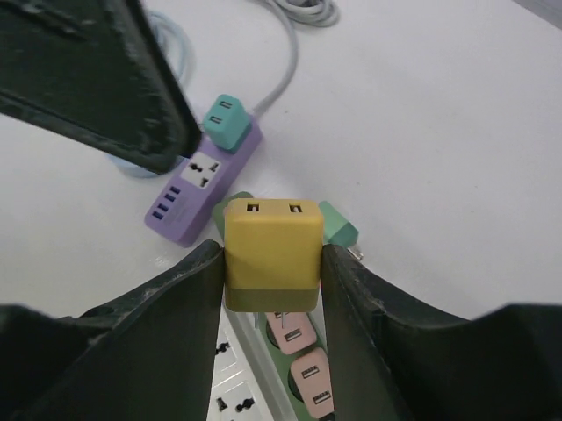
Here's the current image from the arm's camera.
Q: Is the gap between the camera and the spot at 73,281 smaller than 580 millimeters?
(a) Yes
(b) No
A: a
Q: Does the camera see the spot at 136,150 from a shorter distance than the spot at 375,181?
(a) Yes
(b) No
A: a
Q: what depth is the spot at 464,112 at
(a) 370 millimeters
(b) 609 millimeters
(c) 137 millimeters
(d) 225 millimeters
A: a
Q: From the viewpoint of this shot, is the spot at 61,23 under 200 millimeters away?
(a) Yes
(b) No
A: a
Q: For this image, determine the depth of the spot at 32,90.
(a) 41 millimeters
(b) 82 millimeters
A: b
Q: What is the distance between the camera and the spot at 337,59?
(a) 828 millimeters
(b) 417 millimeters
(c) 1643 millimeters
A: b
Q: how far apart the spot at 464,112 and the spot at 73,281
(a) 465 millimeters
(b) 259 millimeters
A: a
